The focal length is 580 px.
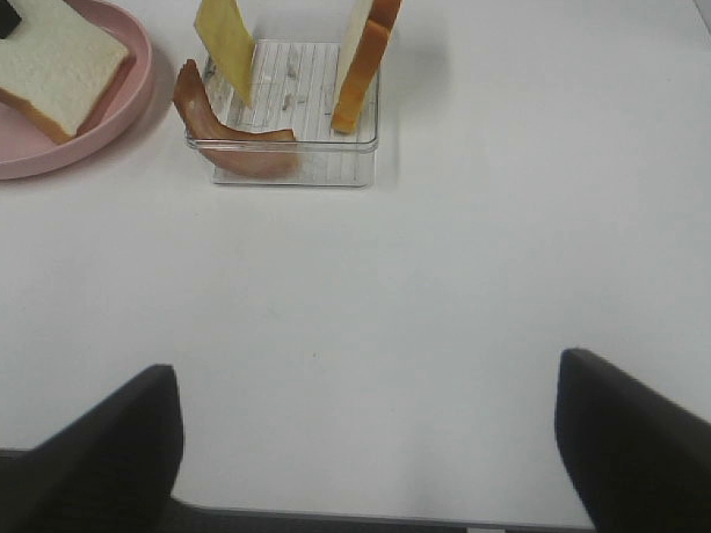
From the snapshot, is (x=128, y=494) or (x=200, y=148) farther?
(x=200, y=148)

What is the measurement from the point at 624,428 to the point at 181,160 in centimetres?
40.9

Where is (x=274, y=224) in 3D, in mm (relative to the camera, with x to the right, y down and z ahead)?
(-58, -30, 412)

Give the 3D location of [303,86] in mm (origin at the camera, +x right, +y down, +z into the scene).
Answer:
(-44, -154, 490)

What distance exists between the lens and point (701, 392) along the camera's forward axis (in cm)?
34.0

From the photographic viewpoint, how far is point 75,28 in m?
0.469

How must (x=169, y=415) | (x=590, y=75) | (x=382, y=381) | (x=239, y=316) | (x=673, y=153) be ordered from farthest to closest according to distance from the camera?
1. (x=590, y=75)
2. (x=673, y=153)
3. (x=239, y=316)
4. (x=382, y=381)
5. (x=169, y=415)

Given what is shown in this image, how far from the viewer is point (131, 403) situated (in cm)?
9.9

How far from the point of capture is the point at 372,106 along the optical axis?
0.465 m

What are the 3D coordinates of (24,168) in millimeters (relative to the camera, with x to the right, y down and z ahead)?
(-236, -70, 418)

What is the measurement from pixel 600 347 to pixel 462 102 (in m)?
0.228

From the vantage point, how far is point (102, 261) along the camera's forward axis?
0.397 meters

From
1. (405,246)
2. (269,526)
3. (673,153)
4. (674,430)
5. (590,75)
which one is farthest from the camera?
(590,75)

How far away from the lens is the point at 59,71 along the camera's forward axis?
0.457 m

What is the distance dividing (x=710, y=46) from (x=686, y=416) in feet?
1.766

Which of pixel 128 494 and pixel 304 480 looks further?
pixel 304 480

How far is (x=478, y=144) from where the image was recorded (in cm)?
45.0

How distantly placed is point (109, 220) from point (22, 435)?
0.152m

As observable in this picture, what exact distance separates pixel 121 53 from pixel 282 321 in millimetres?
284

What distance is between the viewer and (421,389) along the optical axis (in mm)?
344

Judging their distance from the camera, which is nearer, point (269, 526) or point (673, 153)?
point (269, 526)

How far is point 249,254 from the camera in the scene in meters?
0.398

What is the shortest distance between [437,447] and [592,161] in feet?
0.823
